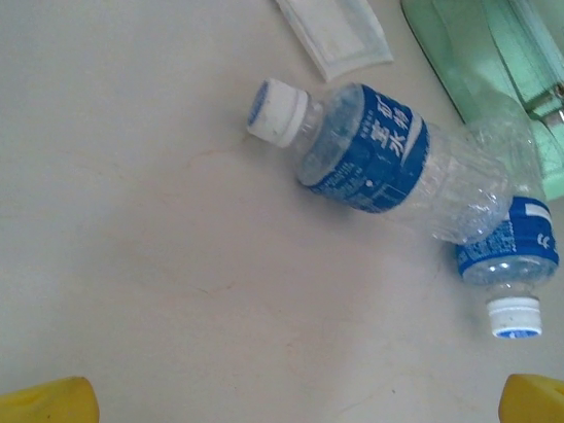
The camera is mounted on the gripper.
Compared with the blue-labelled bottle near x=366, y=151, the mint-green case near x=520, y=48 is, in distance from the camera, farther.
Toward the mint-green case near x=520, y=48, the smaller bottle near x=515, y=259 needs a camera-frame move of 4 cm right, 17 cm up and 7 cm forward.
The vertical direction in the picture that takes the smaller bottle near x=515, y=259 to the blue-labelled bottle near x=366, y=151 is up.
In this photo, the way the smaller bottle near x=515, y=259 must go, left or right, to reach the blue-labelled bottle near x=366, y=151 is left.
